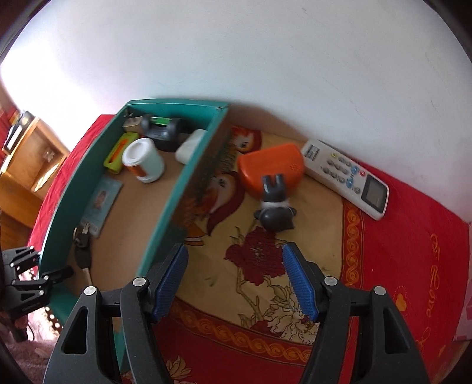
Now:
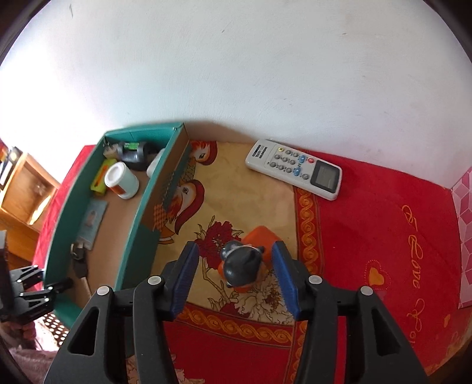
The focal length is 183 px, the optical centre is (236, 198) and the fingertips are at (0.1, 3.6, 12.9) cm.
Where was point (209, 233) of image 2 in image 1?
[249, 240]
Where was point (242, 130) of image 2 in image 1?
[294, 124]
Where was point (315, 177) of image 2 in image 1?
[366, 192]
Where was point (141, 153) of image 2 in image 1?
[173, 131]
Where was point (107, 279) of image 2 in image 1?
[114, 275]
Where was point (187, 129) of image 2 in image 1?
[231, 111]
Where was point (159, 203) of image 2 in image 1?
[193, 195]
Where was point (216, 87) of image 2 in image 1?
[276, 70]
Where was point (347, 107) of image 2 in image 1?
[408, 127]
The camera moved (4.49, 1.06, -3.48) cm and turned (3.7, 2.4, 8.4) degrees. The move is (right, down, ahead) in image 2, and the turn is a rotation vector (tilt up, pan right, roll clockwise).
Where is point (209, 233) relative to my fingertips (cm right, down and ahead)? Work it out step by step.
In image 1: (249, 240)
Lens distortion: small
Without the rotation = (249, 240) rotated by (-3.7, -2.4, -8.4) degrees = (248, 251)
Shift in x = 248 − 209 = 39 px
Pixels from centre = 248 − 236 = 12 px
Depth = (focal length × move right − pixels from centre × move ahead) / shift = (183 × 4.49 − 12 × (-3.48)) / 39 = (821.67 − (-41.76)) / 39 = 863.43 / 39 = 22.1 cm
Right of the camera = (x − centre x) × depth / focal length = (209 − 236) × 22.1 / 183 = -3.3 cm
Down from the camera = (y − centre y) × depth / focal length = (233 − 198) × 22.1 / 183 = 4.2 cm
From the fingertips = (right, down, depth) − fingertips = (-3.3, 4.2, 22.1) − (0.1, 3.6, 12.9) = (-3.4, 0.6, 9.2) cm
Is that point where the fingertips would close? no
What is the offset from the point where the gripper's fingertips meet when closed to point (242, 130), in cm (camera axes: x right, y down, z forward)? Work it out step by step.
In image 1: (294, 124)
Lens distortion: too large to triangulate
Estimated depth ≈ 26.2 cm
Right of the camera ≈ 1.0 cm
Down from the camera ≈ -10.3 cm
From the fingertips = (right, down, depth) − fingertips = (1.0, -10.3, 26.2) − (0.1, 3.6, 12.9) = (0.9, -13.9, 13.3) cm
Is that point where the fingertips would close? no
